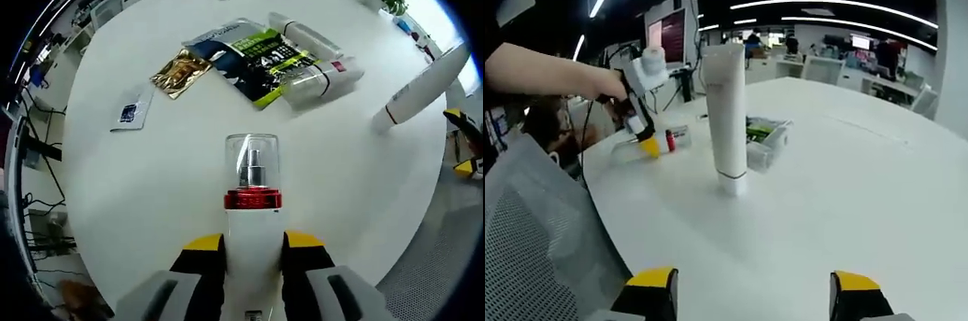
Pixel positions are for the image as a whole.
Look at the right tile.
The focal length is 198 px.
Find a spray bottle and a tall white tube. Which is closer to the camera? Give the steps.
Spray bottle: at (670, 139), depth ≈ 36.5 cm
Tall white tube: at (727, 112), depth ≈ 19.8 cm
Depths: 19.8 < 36.5
Closer to the camera: tall white tube
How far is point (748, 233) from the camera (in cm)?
21.9
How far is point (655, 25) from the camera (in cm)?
60.4
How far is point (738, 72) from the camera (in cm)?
16.9
